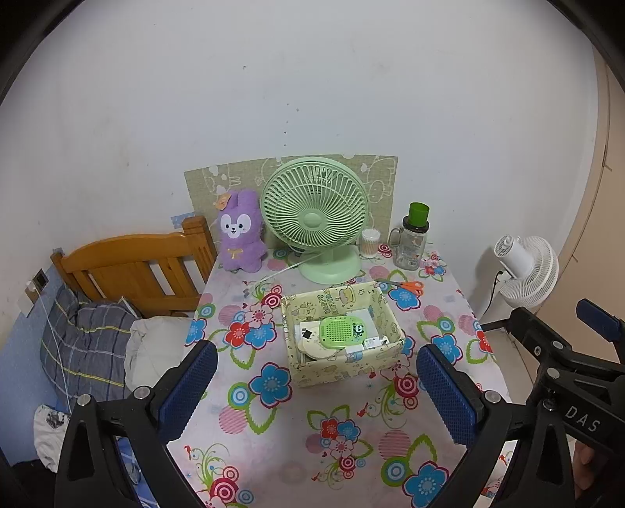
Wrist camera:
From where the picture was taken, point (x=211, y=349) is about 0.106 metres away.
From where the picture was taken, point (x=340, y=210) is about 0.433 metres away.
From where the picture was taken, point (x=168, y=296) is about 0.848 metres away.
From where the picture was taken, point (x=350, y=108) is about 0.487 metres away.
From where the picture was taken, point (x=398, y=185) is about 0.630 metres away.
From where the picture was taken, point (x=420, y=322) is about 0.510 metres away.
